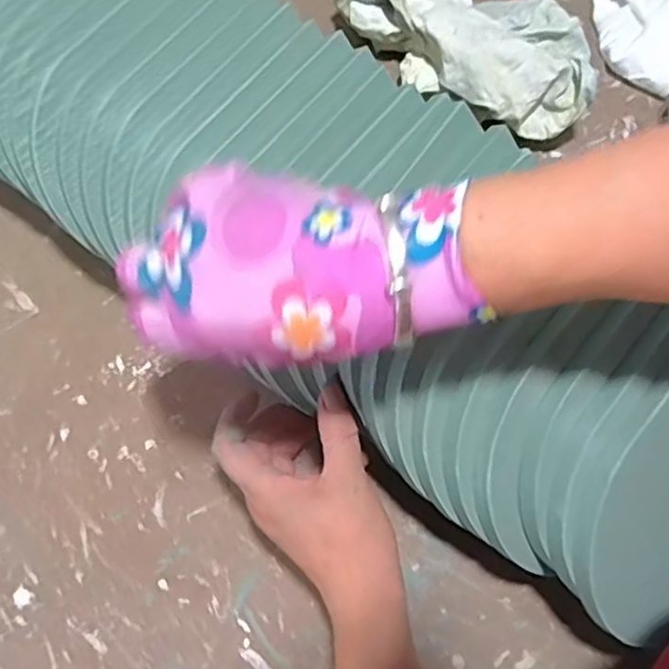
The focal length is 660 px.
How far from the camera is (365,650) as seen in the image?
317 mm

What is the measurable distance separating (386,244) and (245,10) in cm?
21.5

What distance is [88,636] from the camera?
38.5 cm

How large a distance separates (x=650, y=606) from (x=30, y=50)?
1.519ft

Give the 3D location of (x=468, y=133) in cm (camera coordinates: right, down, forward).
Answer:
(7.4, -11.0, 36.8)

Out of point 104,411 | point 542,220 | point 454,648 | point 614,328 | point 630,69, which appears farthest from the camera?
point 630,69

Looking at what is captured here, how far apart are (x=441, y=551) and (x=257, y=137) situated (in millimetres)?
264

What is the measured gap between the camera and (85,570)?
39.9 cm

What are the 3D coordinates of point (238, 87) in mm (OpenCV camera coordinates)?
(-52, -136, 379)

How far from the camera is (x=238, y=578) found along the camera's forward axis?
1.289ft

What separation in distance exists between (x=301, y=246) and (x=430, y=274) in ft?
0.169

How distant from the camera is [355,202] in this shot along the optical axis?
0.880 feet

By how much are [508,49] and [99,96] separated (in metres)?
0.261

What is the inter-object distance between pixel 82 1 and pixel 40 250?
0.529 ft

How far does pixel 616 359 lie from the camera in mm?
330

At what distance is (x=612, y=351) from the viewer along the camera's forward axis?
32.9 centimetres

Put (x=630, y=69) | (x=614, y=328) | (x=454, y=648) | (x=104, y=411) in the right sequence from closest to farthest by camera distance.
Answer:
(x=614, y=328)
(x=454, y=648)
(x=104, y=411)
(x=630, y=69)

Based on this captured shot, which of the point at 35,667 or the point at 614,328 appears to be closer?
the point at 614,328

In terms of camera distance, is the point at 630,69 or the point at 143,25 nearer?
the point at 143,25

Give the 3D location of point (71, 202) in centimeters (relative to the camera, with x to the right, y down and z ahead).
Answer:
(-14.8, -7.3, 38.7)

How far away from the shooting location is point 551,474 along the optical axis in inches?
12.91

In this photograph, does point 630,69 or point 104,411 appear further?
point 630,69

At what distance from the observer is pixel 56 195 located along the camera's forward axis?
0.390 m
